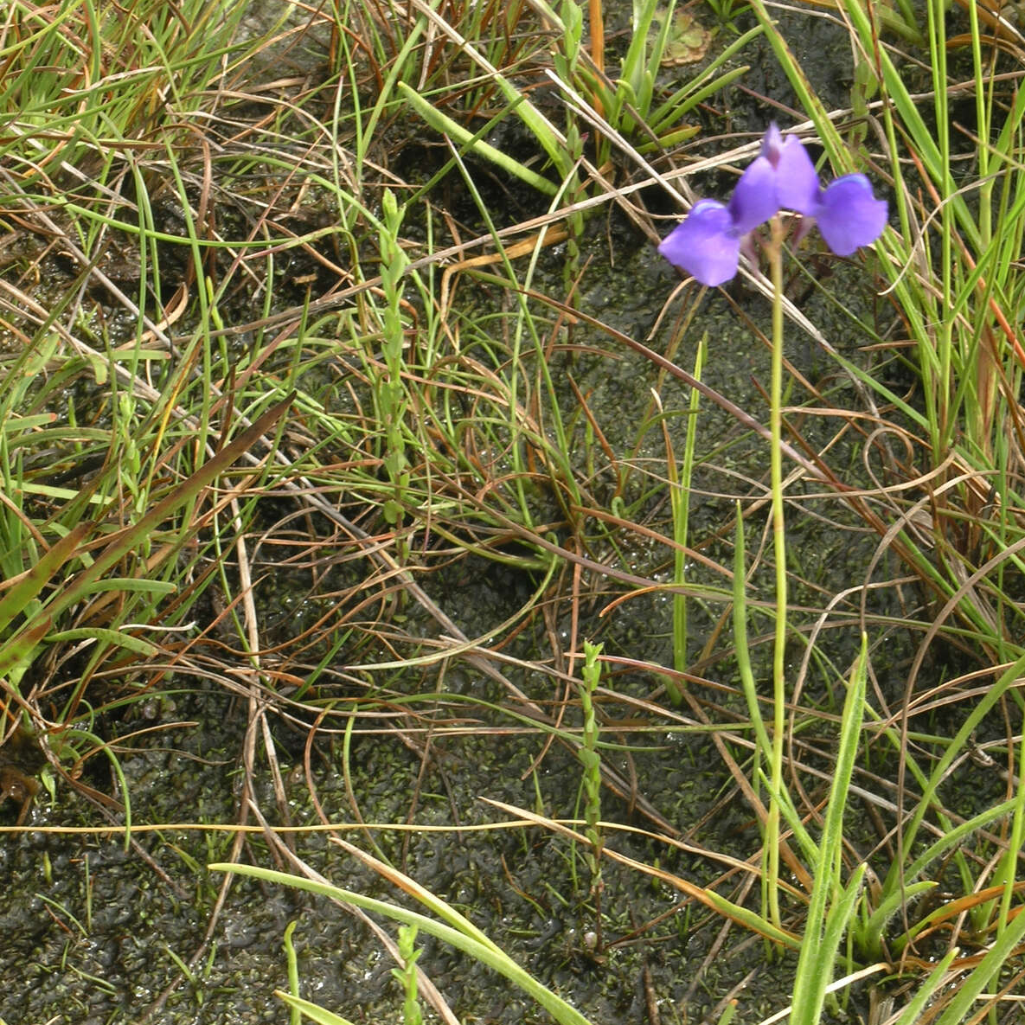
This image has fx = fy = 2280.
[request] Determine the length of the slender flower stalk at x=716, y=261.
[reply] ~105 mm
